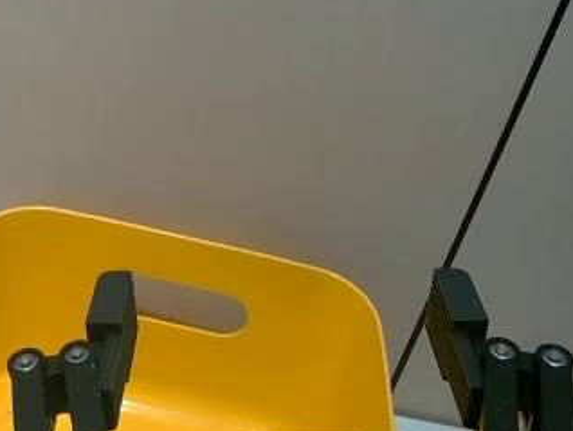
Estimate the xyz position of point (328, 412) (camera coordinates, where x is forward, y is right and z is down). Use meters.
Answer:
(0.378, 0.021, 0.101)

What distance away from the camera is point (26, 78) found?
1.087 feet

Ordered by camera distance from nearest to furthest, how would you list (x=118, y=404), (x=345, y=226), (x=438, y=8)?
(x=118, y=404) < (x=438, y=8) < (x=345, y=226)

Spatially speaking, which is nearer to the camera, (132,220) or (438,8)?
(438,8)

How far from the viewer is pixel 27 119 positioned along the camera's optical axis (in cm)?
34.5

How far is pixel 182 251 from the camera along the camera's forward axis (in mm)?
362

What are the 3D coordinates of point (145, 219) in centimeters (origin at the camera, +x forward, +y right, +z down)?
(37.9, -7.6, 0.2)

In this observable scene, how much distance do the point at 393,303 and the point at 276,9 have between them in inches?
7.19

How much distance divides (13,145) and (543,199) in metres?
0.27

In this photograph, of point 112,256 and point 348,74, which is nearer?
point 348,74

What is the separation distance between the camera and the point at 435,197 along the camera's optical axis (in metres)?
0.36

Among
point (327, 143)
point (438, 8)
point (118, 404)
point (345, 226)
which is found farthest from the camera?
point (345, 226)

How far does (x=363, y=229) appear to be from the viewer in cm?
37.6

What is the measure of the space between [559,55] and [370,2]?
8.7 cm

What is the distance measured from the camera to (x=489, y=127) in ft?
1.10

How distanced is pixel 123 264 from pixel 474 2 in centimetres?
21.3

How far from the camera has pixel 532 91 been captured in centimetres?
32.3

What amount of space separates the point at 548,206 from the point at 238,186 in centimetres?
15.5

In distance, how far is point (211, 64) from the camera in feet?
1.06

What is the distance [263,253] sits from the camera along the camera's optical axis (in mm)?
389

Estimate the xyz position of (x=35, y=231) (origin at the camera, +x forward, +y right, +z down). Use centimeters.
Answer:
(35.6, -12.8, 0.8)

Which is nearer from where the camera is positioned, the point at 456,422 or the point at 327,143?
the point at 327,143

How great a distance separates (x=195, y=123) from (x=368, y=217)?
0.10 m
